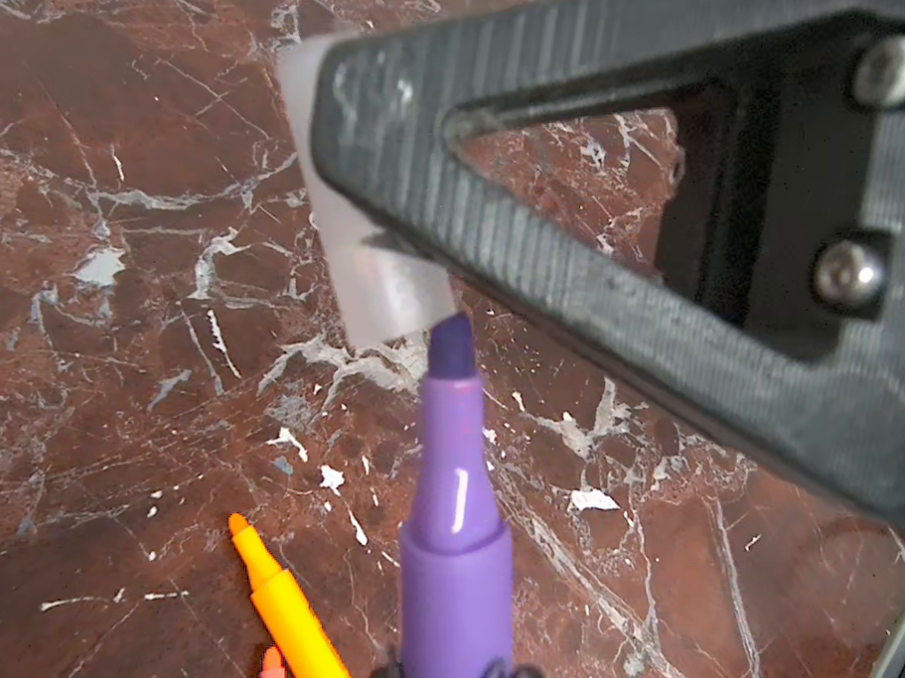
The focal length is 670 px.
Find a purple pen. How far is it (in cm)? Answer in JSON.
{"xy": [454, 546], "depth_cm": 7.1}
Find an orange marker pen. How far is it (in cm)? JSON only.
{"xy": [281, 605], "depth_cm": 23.0}
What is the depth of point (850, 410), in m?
0.073
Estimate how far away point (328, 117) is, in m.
0.077
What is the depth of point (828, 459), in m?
0.073
